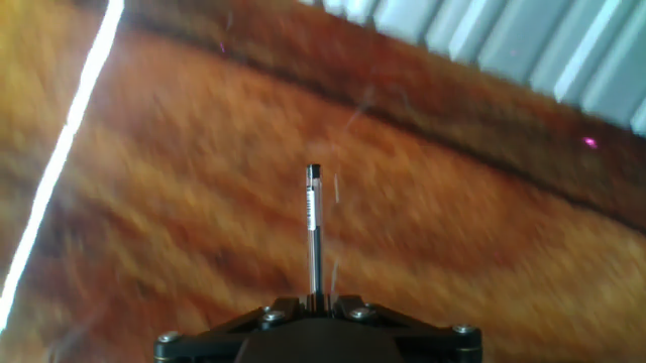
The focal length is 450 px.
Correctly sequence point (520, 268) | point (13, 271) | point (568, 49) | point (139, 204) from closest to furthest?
point (568, 49) < point (520, 268) < point (139, 204) < point (13, 271)

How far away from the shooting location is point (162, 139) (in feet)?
1.152

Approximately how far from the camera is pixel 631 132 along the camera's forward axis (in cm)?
31.5

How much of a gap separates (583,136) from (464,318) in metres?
0.159

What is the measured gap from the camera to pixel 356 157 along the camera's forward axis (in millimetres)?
339

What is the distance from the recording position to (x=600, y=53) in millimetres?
310

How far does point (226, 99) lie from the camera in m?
0.340

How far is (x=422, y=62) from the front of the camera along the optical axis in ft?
1.053

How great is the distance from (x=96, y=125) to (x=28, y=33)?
0.275 feet

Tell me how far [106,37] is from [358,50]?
188 millimetres

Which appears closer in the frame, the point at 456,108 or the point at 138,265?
the point at 456,108

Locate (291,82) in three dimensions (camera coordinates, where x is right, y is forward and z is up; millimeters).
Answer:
(-25, 333, 70)

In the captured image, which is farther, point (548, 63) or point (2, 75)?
point (2, 75)

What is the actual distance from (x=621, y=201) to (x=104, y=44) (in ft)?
1.286

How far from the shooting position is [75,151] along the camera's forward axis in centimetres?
36.1

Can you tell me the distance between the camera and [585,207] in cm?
32.8

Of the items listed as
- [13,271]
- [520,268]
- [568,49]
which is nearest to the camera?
[568,49]

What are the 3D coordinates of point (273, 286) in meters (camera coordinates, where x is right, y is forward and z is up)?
(-0.043, 0.366, -0.088)

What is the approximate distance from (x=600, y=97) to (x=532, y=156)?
0.194ft

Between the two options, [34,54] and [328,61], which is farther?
[34,54]

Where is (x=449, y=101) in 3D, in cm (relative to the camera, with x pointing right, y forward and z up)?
(8.8, 32.4, 5.4)

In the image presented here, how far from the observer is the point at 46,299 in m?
0.391

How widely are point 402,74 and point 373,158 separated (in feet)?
0.209
